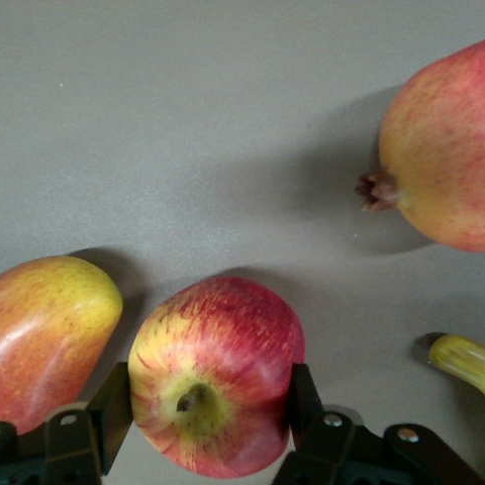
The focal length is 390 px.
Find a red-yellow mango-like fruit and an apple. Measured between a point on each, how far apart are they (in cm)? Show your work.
Red-yellow mango-like fruit: pixel (10, 349), depth ≈ 15.3 cm
Apple: pixel (212, 389), depth ≈ 13.2 cm
Difference across the image ≈ 8.1 cm
Depth difference = 15.3 - 13.2 = 2.1 cm
Straight-line distance = √(difference across the image² + depth difference²) = √(8.1² + 2.1²) = 8.4 cm
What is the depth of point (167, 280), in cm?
19.8
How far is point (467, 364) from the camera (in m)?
0.173
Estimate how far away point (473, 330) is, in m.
0.186
